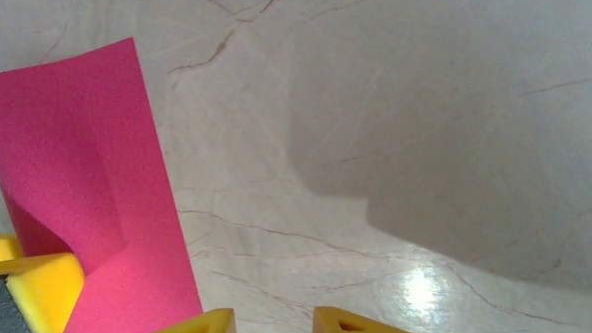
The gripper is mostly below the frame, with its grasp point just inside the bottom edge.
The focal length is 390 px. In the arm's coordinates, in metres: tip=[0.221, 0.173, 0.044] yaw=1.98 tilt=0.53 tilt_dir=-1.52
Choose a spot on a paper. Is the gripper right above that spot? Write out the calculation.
Paper: pixel (81, 159)
Going straight down, the gripper lands at: (328, 264)
Offset right in the picture ~ -0.110 m
Offset up in the picture ~ 0.024 m
Picture right, in the arm's axes = (cos(yaw), sin(yaw)) = (cos(1.98), sin(1.98)) = (-0.398, 0.917)
Picture up, in the arm's axes = (-sin(yaw), cos(yaw)) = (-0.917, -0.398)
Move = offset right * picture right + offset up * picture up = -0.110 * (-0.398, 0.917) + 0.024 * (-0.917, -0.398) = (0.022, -0.110) m
Target = tip + move = (0.221, 0.173) + (0.022, -0.110) = (0.243, 0.063) m
Distance to move = sqrt(0.022**2 + (-0.110)**2) = 0.112 m
Lined up (within 0.02 m)? 0.112 >= 0.02, so no
